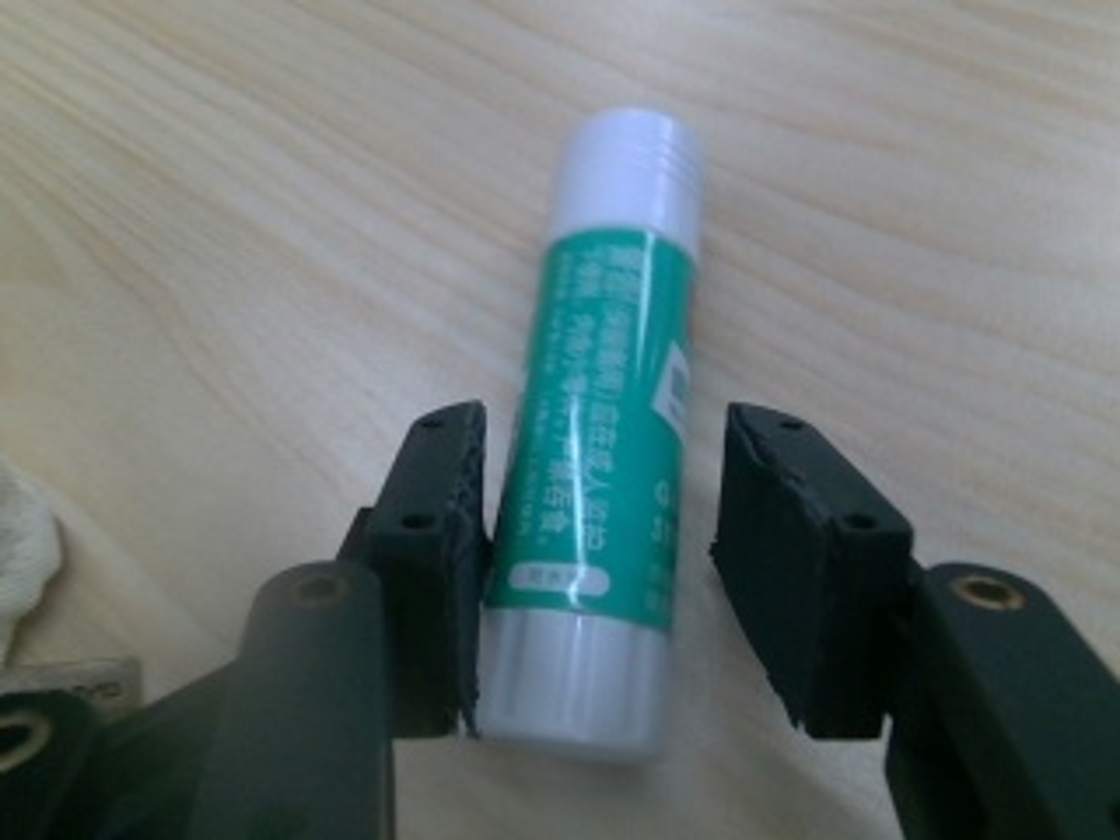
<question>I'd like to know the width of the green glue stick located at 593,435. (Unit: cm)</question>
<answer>2.0cm</answer>
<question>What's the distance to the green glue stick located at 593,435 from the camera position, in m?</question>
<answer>0.091m</answer>
